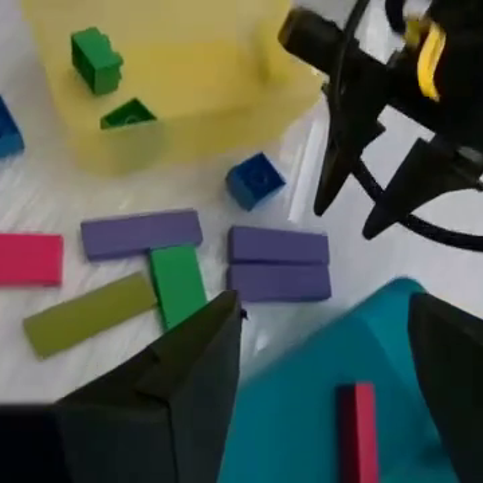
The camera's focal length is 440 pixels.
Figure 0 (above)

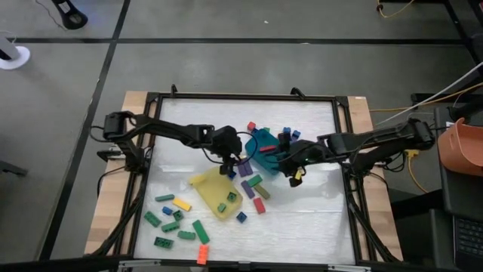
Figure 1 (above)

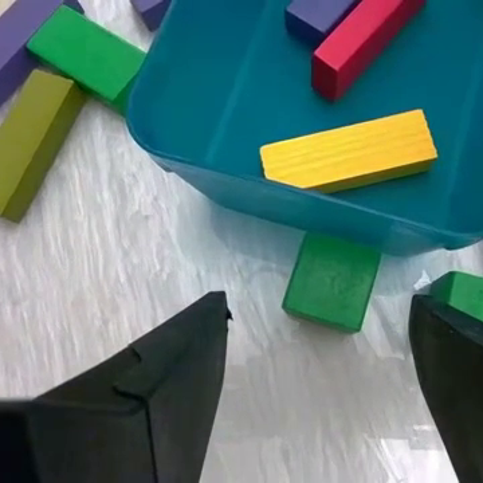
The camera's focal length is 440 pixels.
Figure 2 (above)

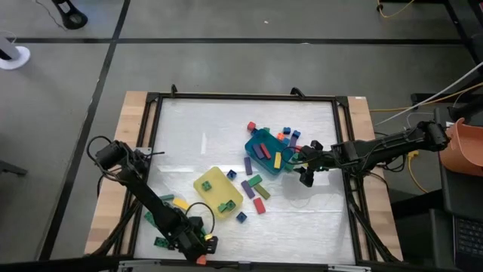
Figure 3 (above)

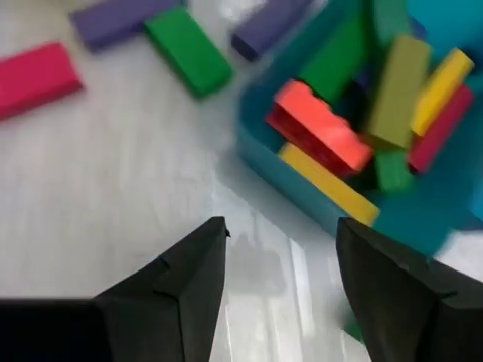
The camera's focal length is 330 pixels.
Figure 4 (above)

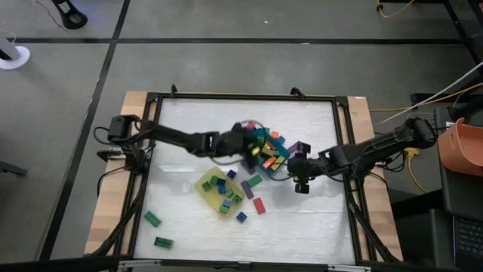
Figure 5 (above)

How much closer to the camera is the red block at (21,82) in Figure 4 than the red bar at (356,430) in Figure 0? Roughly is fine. 9 cm
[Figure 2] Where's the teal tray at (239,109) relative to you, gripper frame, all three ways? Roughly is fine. left by 3 cm, then up by 4 cm, then forward by 13 cm
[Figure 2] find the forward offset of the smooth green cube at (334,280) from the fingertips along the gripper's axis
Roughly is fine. 5 cm
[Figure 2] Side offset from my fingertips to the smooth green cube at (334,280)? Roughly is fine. right by 1 cm
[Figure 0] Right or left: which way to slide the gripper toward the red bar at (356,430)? right
